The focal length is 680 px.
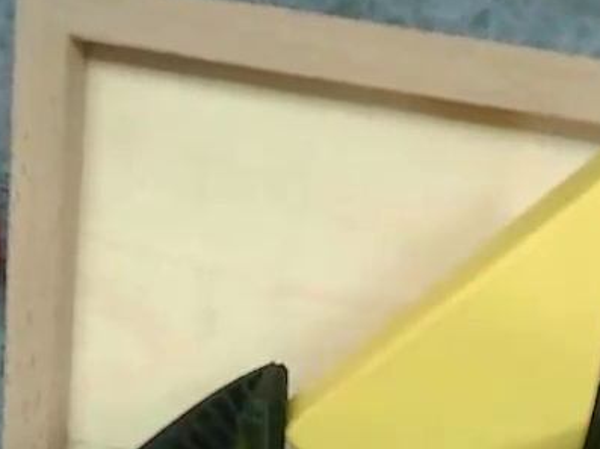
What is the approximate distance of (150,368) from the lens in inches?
5.33

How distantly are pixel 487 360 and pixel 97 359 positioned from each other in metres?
0.077

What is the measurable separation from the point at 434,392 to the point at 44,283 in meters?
0.073

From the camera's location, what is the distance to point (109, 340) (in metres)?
0.134

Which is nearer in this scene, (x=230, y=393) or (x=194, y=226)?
(x=230, y=393)

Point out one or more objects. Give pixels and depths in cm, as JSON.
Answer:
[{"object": "square wooden tray", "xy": [43, 272], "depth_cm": 12.7}, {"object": "yellow triangle", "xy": [490, 363], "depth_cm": 9.9}]

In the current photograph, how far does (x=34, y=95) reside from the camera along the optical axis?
0.394 feet

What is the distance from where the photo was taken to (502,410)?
10.2 centimetres

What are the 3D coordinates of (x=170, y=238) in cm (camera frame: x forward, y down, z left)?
(12.9, 0.3, 2.4)

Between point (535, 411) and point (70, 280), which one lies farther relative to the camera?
point (70, 280)

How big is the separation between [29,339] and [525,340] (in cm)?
8.9

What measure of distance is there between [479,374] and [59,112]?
0.082 meters

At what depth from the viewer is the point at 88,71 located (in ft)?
0.406

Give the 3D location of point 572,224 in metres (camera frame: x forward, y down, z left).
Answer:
(0.089, 0.000, -0.036)

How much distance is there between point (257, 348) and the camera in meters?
0.132

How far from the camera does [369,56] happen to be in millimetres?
112

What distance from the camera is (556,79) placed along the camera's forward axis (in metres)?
0.108
